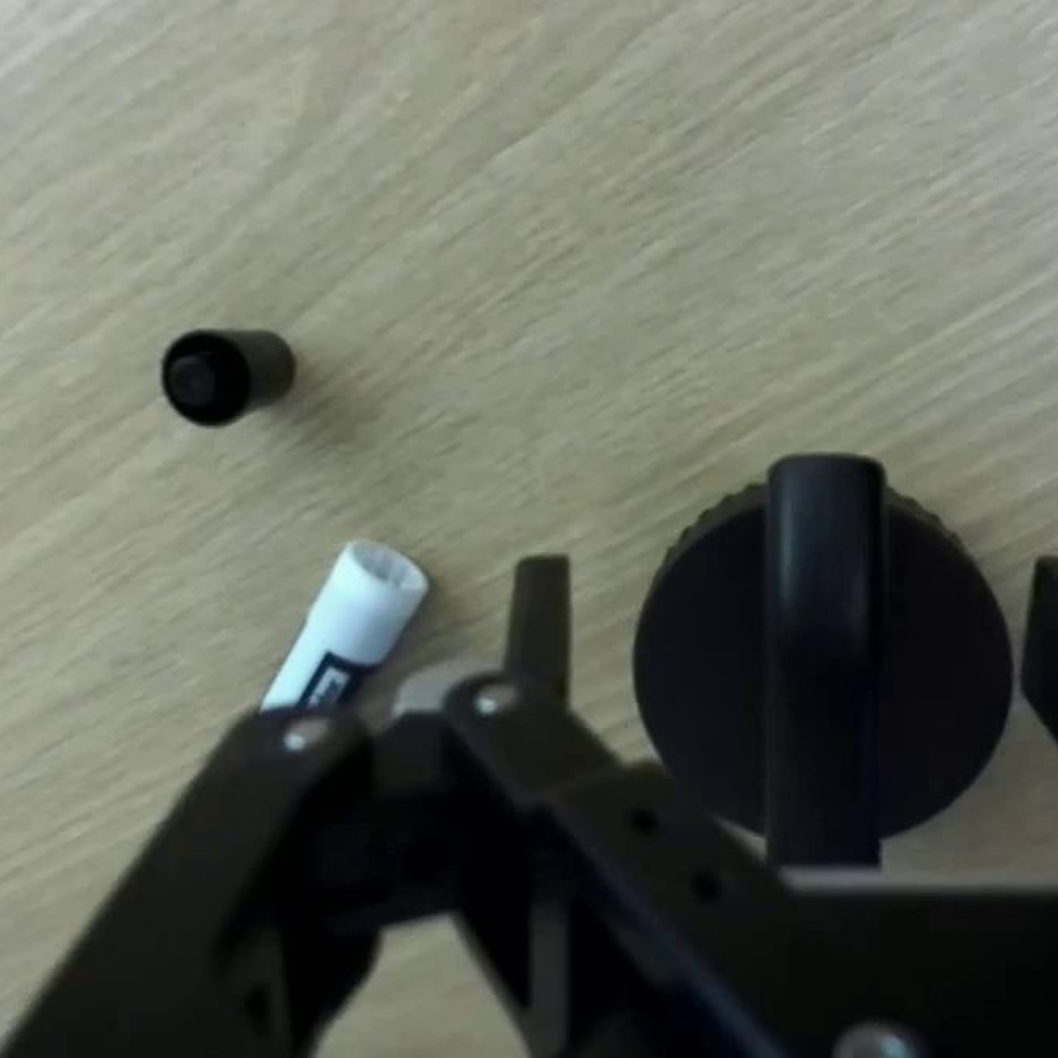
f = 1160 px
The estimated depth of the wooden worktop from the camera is 23cm.
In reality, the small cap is 2cm wide.
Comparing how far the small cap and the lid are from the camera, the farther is the small cap.
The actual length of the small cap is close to 3cm.
